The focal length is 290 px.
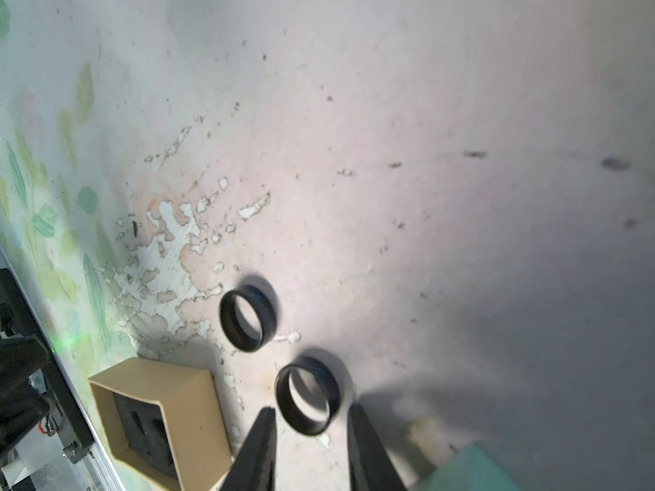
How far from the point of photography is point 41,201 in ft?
0.634

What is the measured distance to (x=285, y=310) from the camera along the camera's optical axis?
0.101 m

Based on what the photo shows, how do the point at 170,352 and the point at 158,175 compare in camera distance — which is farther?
the point at 170,352

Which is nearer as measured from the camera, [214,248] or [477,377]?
[477,377]

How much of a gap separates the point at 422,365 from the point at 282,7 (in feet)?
0.324

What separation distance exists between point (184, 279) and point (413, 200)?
0.343ft

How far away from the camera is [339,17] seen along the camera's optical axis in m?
0.074

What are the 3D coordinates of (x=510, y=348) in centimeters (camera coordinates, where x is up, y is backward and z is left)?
(-2.2, -7.0, -4.2)

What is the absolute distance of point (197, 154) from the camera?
107mm

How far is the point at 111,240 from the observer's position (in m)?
0.153

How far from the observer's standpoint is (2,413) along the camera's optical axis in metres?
0.101

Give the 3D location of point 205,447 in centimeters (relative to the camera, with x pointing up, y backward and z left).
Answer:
(-8.5, -12.2, 5.5)

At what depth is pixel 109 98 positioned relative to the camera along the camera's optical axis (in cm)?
12.7

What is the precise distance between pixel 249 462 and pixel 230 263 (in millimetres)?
63

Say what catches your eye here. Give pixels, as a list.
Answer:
- box [161, 414]

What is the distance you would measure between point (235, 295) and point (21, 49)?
0.664 feet

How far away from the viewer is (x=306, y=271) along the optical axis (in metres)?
0.093

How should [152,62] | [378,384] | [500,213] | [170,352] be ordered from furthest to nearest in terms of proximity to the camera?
[170,352]
[152,62]
[378,384]
[500,213]
